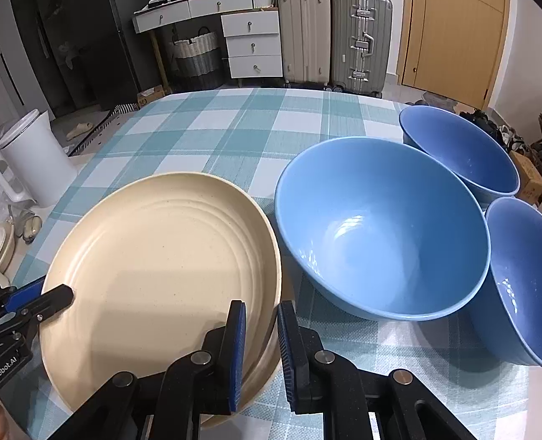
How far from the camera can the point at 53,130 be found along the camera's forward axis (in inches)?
76.69

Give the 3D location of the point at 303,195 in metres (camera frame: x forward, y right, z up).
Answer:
(0.224, 0.029, 0.022)

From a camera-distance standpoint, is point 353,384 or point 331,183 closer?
point 353,384

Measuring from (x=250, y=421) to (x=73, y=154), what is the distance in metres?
2.057

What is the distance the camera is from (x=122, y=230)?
0.192 meters

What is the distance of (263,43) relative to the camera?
1437 millimetres

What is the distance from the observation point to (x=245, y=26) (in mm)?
1341

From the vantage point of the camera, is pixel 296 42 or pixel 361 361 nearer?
pixel 361 361

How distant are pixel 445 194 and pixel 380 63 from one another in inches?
64.75

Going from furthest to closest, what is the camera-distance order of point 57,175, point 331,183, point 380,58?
point 380,58 → point 57,175 → point 331,183

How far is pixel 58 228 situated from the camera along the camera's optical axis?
31.9 centimetres

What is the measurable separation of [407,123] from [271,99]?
313 millimetres

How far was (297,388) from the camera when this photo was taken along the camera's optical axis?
0.063m

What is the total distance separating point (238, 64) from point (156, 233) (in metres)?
1.819

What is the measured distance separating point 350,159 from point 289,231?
115 millimetres

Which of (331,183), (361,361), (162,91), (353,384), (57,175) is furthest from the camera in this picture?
(162,91)

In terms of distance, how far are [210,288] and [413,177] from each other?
21.9cm

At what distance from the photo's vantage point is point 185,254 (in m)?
0.178

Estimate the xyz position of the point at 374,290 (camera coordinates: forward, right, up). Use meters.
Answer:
(0.223, 0.100, -0.066)

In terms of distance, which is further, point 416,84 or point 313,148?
point 416,84

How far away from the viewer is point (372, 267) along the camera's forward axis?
242 mm

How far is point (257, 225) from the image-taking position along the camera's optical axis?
0.544 feet

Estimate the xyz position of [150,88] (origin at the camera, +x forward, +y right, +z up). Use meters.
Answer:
(1.796, -1.002, 1.149)
